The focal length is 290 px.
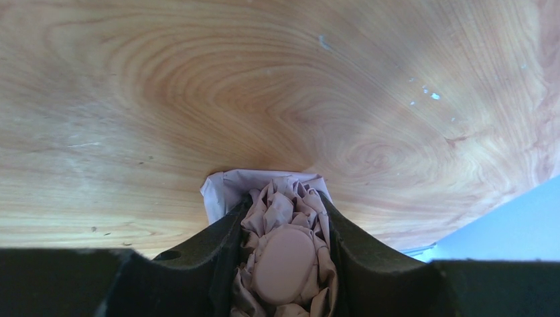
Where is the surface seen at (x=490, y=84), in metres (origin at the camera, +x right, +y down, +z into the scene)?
(0.095, -0.033, 0.128)

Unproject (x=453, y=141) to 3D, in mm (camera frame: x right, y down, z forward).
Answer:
(102, -10, 168)

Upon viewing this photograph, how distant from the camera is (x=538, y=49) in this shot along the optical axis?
119mm

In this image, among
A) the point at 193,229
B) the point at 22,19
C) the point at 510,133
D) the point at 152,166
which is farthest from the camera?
the point at 510,133

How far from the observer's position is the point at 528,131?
0.666 ft

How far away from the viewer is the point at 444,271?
33mm

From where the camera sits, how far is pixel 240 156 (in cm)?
10.7

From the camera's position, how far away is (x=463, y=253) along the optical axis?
0.633 m

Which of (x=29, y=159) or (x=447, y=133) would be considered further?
(x=447, y=133)

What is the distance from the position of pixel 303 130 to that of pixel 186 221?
0.070 meters

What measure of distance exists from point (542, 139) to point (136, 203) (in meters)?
0.301

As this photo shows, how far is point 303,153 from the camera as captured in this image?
12.0 centimetres

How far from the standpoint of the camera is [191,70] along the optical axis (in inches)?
2.79

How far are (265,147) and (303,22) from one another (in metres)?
0.048

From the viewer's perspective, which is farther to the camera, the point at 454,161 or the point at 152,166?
the point at 454,161

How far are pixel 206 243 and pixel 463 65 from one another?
0.367 ft

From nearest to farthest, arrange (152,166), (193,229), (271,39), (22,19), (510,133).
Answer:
(22,19)
(271,39)
(152,166)
(193,229)
(510,133)

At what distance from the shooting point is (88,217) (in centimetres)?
10.5

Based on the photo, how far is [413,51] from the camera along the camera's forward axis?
0.305 ft

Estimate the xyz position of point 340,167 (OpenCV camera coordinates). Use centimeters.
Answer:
(3.0, 0.4, 14.3)

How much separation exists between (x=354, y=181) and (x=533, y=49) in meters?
0.098

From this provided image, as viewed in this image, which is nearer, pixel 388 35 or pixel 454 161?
pixel 388 35
